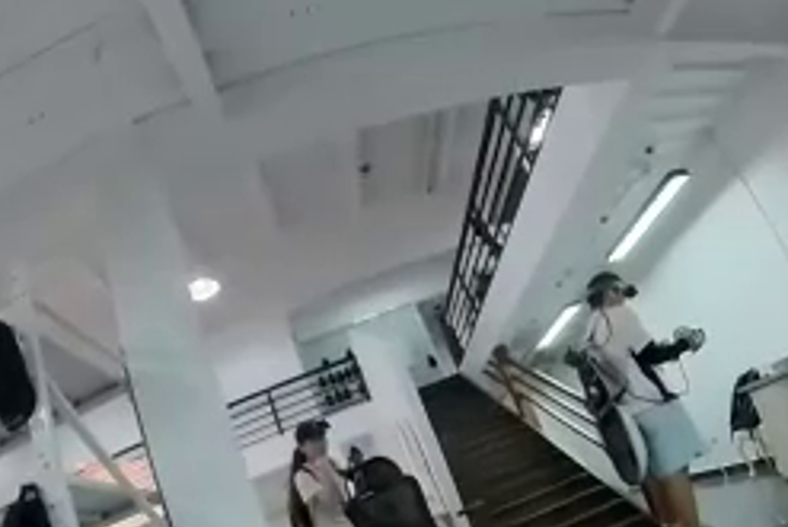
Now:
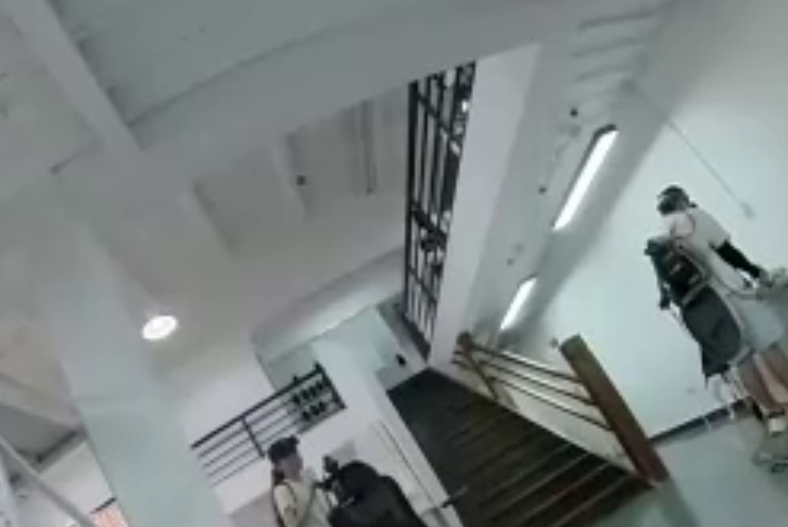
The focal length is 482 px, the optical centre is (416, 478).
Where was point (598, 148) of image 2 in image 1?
[666, 189]
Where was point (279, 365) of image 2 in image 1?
[312, 346]
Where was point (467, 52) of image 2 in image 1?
[557, 77]
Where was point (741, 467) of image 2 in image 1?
[753, 525]
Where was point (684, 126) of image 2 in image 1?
[754, 182]
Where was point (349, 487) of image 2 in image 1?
[371, 480]
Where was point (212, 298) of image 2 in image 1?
[257, 269]
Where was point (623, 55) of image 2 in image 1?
[706, 103]
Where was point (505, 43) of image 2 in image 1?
[596, 74]
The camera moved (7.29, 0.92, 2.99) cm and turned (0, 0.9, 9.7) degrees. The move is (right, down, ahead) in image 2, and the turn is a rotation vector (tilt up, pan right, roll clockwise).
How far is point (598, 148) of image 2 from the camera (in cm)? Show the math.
Same point in image 1: (666, 189)
Lens distortion: too large to triangulate
Depth by eye ≈ 288.5 cm
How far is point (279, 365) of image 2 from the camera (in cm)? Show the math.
Same point in image 1: (312, 346)
Lens distortion: small
Corrected for the turn = (312, 346) rotated by (0, -0.9, -9.7) degrees = (283, 366)
Shift in x = 283 - 279 = 4 px, too small to triangulate
Depth by eye ≈ 709.6 cm
